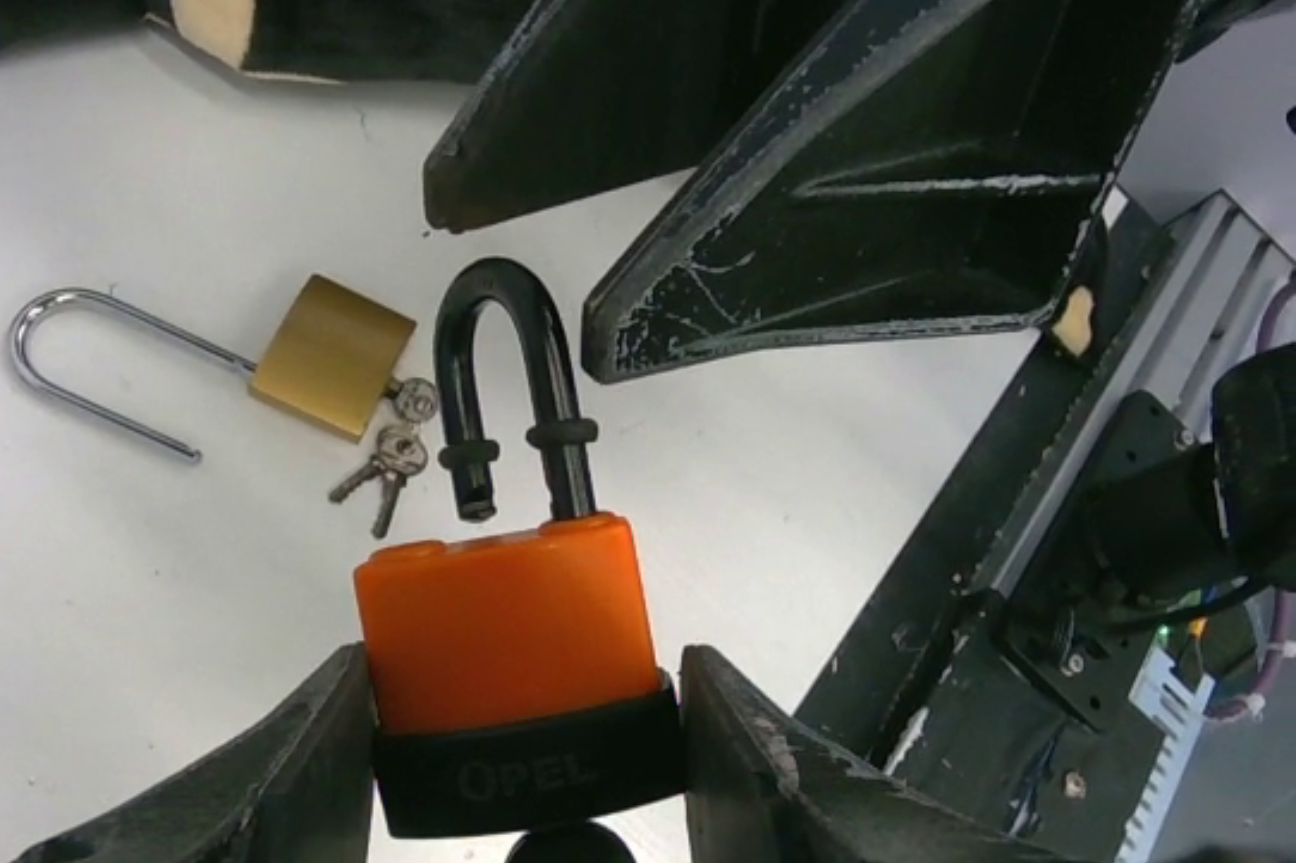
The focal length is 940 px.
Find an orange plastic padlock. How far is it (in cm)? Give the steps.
Location: (527, 713)
Edge pixels: (356, 586), (620, 517)
Size in pixels = √((620 - 356)² + (586 - 517)²) = 273 px
True size ≈ 3.9 cm
Distance from the camera = focal length × true size / size in pixels = 940 × 3.9 / 273 = 13.4 cm
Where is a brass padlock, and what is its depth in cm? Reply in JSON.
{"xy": [335, 347], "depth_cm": 35.0}
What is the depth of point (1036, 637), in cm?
42.7
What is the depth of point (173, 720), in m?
0.306
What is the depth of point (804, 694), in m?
0.390
